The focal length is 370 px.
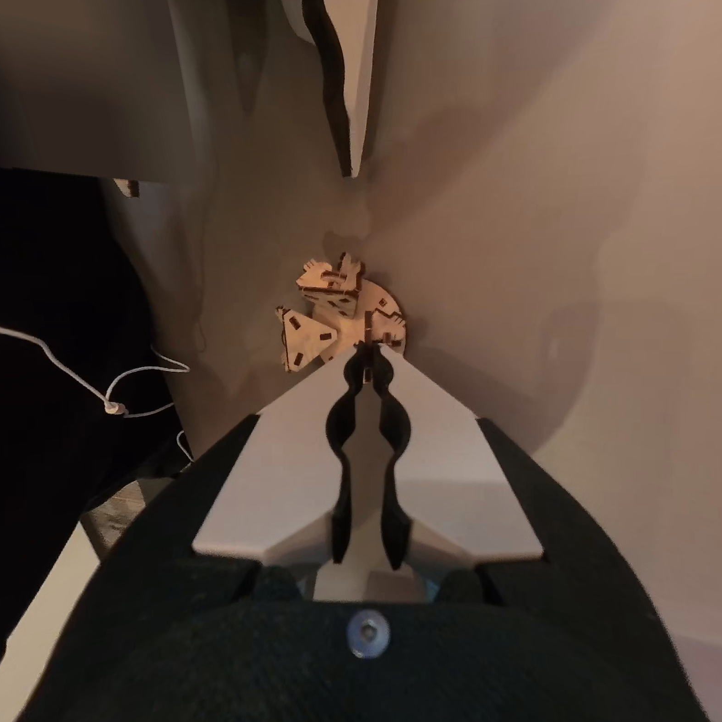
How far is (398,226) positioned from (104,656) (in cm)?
16.2

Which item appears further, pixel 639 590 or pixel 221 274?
pixel 221 274

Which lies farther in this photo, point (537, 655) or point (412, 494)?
point (412, 494)

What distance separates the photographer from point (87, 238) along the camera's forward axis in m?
0.241

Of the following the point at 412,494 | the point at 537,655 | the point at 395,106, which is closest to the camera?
the point at 537,655

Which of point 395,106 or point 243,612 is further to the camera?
point 395,106

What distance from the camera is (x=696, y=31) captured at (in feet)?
0.360

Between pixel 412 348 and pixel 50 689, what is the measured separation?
0.156 m

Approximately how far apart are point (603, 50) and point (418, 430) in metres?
0.135

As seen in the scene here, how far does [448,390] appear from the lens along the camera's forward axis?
0.579 ft

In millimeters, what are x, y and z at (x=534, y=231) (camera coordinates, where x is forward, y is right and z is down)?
(142, 67, -49)

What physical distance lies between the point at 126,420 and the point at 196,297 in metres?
0.105

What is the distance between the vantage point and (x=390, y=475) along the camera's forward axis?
3.05 inches

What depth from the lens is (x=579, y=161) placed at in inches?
5.14

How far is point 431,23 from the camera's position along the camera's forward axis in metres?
0.140

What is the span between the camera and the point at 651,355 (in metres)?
0.135

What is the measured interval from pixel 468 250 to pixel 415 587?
0.202m

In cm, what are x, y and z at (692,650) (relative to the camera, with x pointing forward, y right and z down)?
(15.6, 15.1, 13.1)

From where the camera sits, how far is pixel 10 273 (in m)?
0.195

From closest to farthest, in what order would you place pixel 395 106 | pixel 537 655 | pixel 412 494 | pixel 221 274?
pixel 537 655 → pixel 412 494 → pixel 395 106 → pixel 221 274

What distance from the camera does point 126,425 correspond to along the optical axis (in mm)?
264

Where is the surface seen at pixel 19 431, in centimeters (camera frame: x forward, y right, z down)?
(18.9, -17.2, 3.6)

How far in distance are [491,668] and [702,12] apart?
0.569 feet
